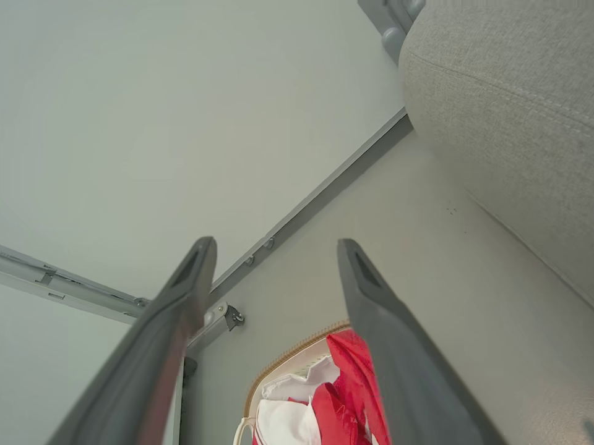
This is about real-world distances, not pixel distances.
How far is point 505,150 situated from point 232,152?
54.2 cm

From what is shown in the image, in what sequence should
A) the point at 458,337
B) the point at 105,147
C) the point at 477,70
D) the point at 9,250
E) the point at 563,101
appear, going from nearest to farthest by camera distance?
the point at 563,101
the point at 477,70
the point at 458,337
the point at 105,147
the point at 9,250

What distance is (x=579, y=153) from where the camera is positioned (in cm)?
19.7

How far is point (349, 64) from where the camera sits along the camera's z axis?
62.6 centimetres

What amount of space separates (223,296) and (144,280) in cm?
26.5

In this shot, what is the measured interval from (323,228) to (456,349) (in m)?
0.422

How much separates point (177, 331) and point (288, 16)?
0.625m

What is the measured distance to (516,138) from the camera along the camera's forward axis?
0.786 ft

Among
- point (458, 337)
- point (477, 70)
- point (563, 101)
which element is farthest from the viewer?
point (458, 337)

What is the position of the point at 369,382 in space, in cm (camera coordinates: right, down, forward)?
(8.1, 18.2, 35.4)

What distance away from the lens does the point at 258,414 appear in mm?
499

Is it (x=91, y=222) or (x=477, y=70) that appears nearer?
(x=477, y=70)

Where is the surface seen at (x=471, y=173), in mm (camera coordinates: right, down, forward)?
(186, -53, 345)

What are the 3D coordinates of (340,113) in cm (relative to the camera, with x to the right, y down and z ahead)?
(9.5, -24.3, 68.7)

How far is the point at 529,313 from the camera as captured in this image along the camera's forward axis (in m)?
0.439

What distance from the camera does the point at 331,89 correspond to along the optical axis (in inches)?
25.55

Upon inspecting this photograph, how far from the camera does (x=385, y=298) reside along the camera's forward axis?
0.084 metres

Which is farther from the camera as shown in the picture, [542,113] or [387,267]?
[387,267]

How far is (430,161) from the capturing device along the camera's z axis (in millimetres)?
683

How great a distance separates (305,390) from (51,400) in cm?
52.7

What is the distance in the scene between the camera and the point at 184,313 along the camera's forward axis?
0.261 feet

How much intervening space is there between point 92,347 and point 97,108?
0.561 metres

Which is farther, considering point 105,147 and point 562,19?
point 105,147
